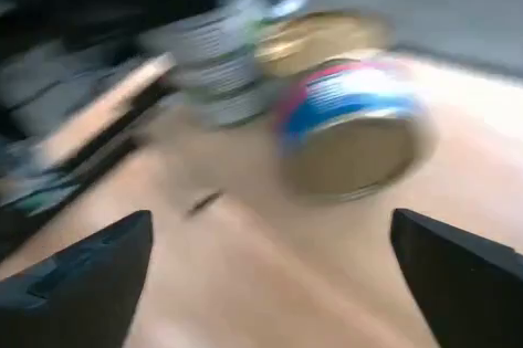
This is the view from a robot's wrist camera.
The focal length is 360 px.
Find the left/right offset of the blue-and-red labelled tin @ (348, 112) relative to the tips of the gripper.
right: 4.7cm
